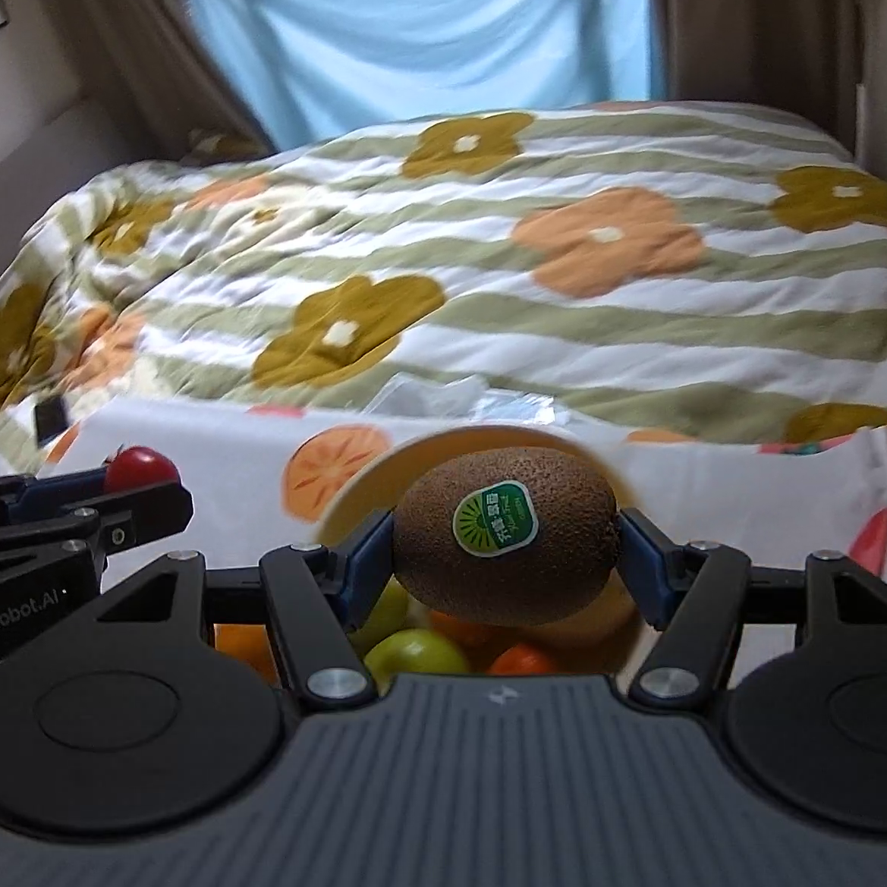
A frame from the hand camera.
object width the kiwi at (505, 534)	5.0 centimetres
